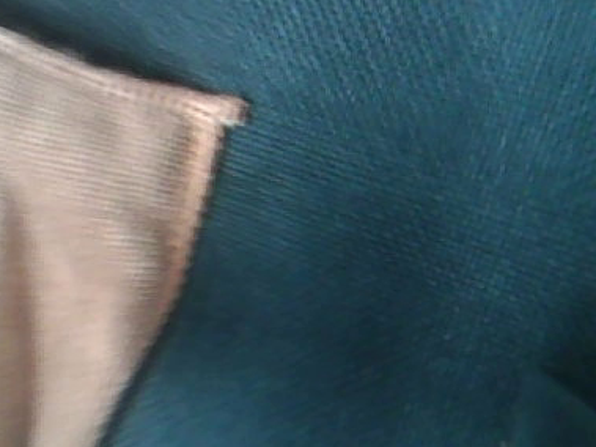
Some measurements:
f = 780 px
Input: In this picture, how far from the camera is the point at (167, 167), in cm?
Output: 14.1 centimetres
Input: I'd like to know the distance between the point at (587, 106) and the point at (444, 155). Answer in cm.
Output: 2.1 centimetres
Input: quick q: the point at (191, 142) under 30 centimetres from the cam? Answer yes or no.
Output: yes
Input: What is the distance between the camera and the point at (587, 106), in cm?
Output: 11.8 centimetres
